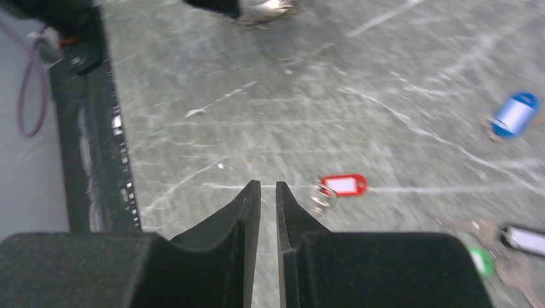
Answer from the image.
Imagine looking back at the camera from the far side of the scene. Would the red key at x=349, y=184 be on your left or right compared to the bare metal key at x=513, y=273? Right.
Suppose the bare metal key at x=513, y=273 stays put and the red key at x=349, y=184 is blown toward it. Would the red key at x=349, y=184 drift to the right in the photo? Yes.
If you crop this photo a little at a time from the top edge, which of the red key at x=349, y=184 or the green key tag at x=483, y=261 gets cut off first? The red key.
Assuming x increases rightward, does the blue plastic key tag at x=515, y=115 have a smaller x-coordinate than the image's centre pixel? No.
